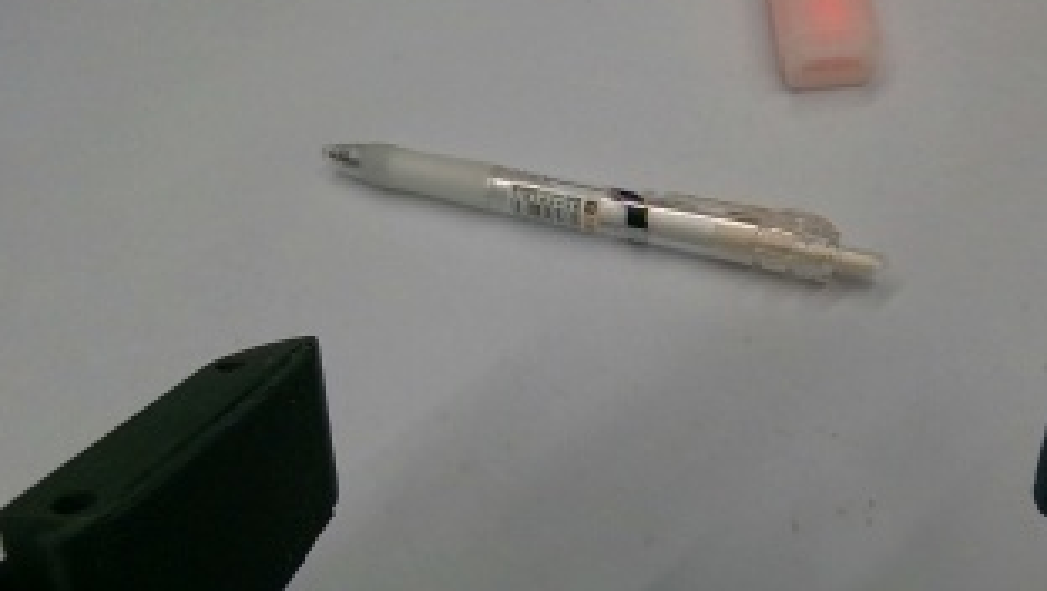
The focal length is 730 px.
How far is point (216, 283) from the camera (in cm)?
19.1
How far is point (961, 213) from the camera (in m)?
0.173
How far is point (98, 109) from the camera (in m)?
0.233
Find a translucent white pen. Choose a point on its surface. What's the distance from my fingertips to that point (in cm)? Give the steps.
Where the fingertips would meet: pixel (693, 401), depth: about 11.4 cm
Translucent white pen: pixel (609, 213), depth: about 17.6 cm
Ahead = object depth - fingertip depth = 17.6 - 11.4 = 6.2 cm
Right of the fingertips: about -1.5 cm
Down from the fingertips: about -4.1 cm
Distance = sqrt(ahead^2 + right^2 + down^2) = sqrt(6.2^2 + (-1.5)^2 + (-4.1)^2) = 7.6 cm
